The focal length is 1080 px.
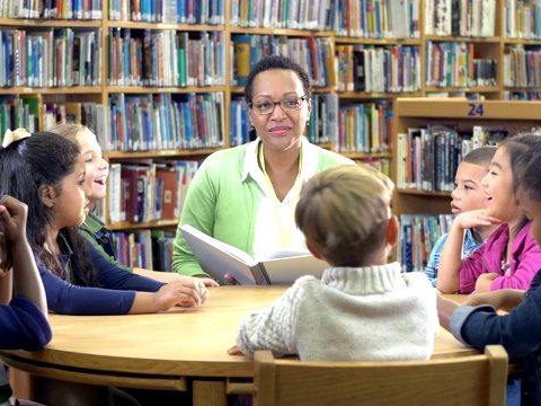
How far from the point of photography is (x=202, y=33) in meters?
5.80

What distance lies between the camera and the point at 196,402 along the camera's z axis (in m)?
1.97

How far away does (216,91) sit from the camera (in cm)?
585

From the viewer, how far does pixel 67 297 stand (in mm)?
2425

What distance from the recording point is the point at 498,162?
9.06 ft

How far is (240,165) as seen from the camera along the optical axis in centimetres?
342

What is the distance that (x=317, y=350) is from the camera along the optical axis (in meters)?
1.81

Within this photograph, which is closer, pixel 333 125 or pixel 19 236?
pixel 19 236

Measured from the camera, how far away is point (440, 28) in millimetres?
7235

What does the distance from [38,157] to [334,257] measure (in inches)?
37.3

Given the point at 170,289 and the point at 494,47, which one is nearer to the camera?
the point at 170,289

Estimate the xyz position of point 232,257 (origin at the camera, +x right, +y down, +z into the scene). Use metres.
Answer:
(-0.10, 0.14, 2.76)

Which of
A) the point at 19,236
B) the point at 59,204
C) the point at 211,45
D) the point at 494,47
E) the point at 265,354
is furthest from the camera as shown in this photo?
the point at 494,47

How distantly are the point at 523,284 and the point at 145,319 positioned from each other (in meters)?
0.87

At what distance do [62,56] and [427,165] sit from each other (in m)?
1.79

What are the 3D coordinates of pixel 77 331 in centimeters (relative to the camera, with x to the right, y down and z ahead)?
(-40, 27, 224)

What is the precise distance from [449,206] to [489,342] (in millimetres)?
3194

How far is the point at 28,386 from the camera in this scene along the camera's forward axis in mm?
2414

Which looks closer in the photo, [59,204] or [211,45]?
[59,204]

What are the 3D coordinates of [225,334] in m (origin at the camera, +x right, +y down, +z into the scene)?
(-0.09, 0.27, 2.20)

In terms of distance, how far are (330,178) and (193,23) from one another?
13.1 ft

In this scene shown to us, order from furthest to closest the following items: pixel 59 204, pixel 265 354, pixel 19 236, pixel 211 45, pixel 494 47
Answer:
pixel 494 47
pixel 211 45
pixel 59 204
pixel 19 236
pixel 265 354

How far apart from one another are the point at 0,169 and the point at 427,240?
2978mm
